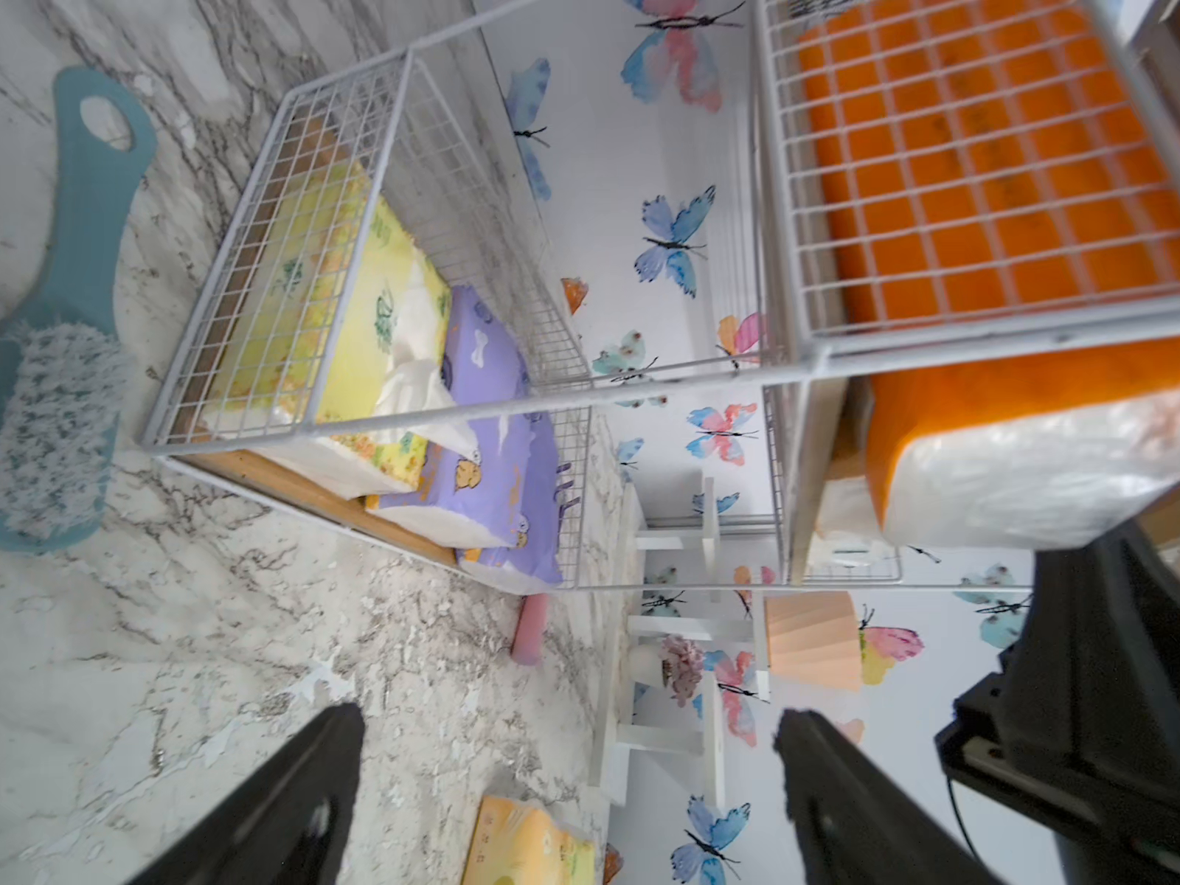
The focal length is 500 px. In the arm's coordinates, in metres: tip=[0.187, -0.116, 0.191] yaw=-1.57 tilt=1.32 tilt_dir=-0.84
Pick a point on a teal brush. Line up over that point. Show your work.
Teal brush: at (56, 344)
Spot straight below the gripper: (2, 675)
Error right in the image ≈ -0.012 m, ignoring height (the point only appears right of the landing spot because of the viewpoint)
Error up in the image ≈ 0.096 m
Image right, in the arm's axes = (cos(yaw), sin(yaw)) = (cos(-1.57), sin(-1.57)) = (0.001, -1.000)
Image up, in the arm's axes = (-sin(yaw), cos(yaw)) = (1.000, 0.001)
Move = error right * image right + error up * image up = -0.012 * (0.001, -1.000) + 0.096 * (1.000, 0.001) = (0.096, 0.012) m
Target = tip + move = (0.187, -0.116) + (0.096, 0.012) = (0.283, -0.104) m
Distance to move = sqrt(0.096^2 + 0.012^2) = 0.097 m
Already lined up (within 0.02 m)? 0.097 >= 0.02, so no
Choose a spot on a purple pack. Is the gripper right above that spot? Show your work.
Purple pack: at (491, 459)
Spot straight below the gripper: (2, 675)
Error right in the image ≈ 0.167 m
Error up in the image ≈ 0.092 m
Image right, in the arm's axes = (cos(yaw), sin(yaw)) = (cos(-1.57), sin(-1.57)) = (0.001, -1.000)
Image up, in the arm's axes = (-sin(yaw), cos(yaw)) = (1.000, 0.001)
Move = error right * image right + error up * image up = 0.167 * (0.001, -1.000) + 0.092 * (1.000, 0.001) = (0.092, -0.167) m
Target = tip + move = (0.187, -0.116) + (0.092, -0.167) = (0.279, -0.283) m
Distance to move = sqrt(0.092^2 + (-0.167)^2) = 0.191 m
Lined up (within 0.02 m)? 0.191 >= 0.02, so no
